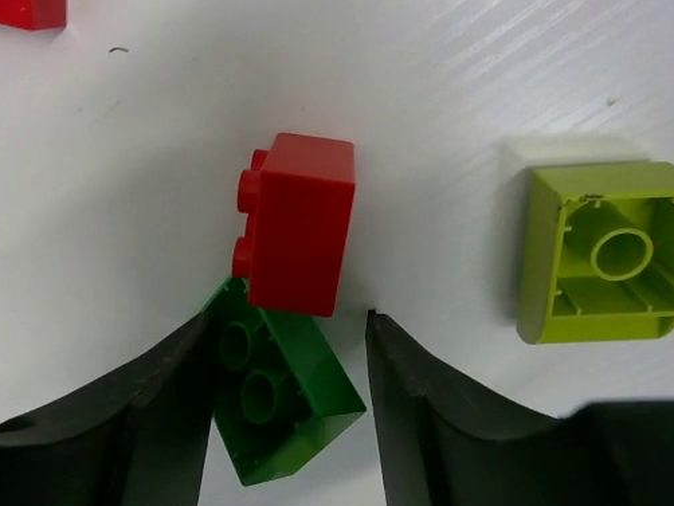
Along the camera's viewing axis, the dark green lego @ 283,404 is 12 cm out.
Pixel 277,305 appears at a camera distance of 12 cm.
The estimated distance from the red lego @ 300,223 to the lime lego @ 612,250 is 7 cm.
The distance between the lens and the lime lego @ 612,250 is 12 cm.
Looking through the camera, pixel 529,112 is about 13 cm away.
The z-distance from the camera to pixel 400,318 is 15 cm.
